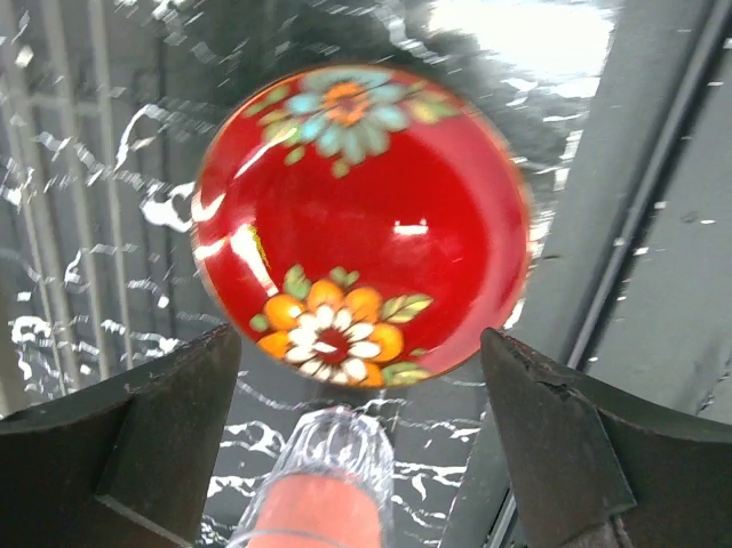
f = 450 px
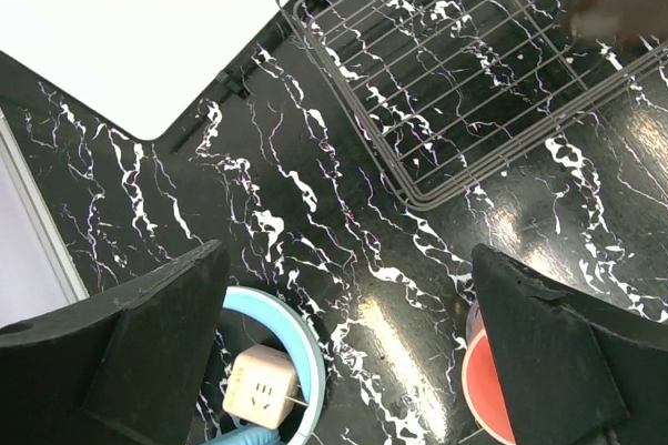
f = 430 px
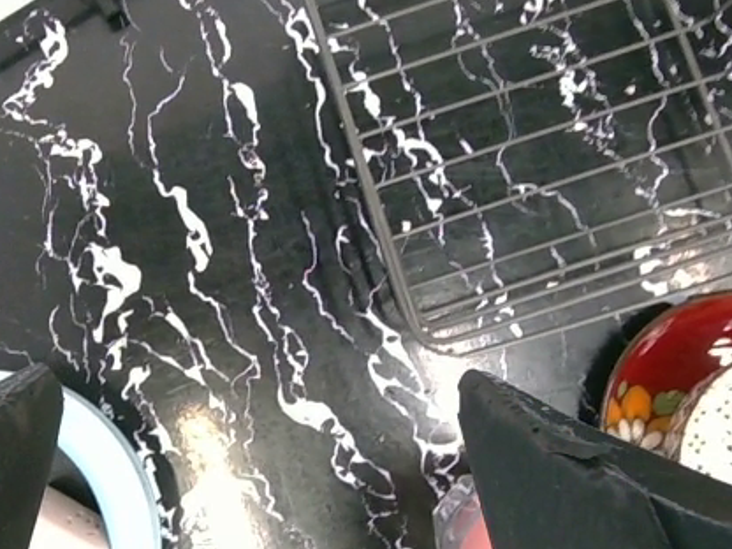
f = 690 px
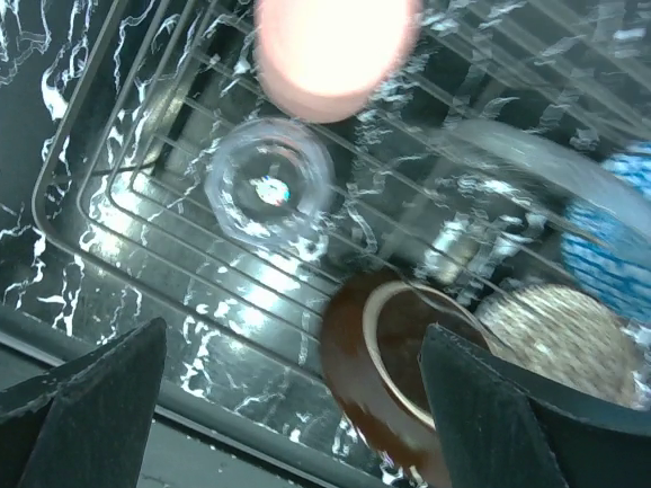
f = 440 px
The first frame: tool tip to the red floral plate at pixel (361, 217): 3 in
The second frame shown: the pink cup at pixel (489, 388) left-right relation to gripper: right
